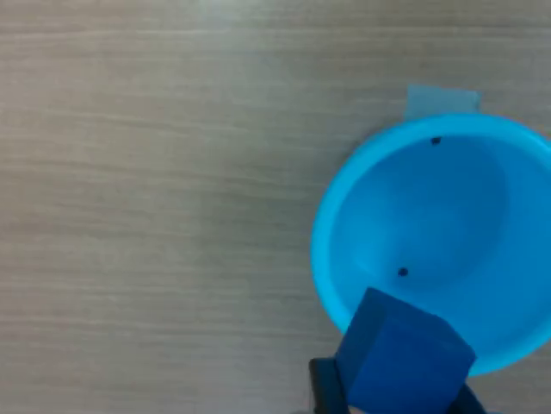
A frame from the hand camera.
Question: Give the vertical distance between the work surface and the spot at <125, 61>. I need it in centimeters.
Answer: 0.0

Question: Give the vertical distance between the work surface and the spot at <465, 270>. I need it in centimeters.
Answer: 1.5

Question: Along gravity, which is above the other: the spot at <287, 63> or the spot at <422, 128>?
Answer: spot at <422, 128>

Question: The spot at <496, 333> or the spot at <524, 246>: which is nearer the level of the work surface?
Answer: spot at <524, 246>

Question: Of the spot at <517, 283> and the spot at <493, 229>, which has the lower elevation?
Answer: spot at <493, 229>

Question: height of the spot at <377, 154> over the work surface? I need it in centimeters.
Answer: 7.4

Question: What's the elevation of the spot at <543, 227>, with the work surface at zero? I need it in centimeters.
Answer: 5.4

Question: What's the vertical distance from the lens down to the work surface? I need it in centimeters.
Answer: 25.9

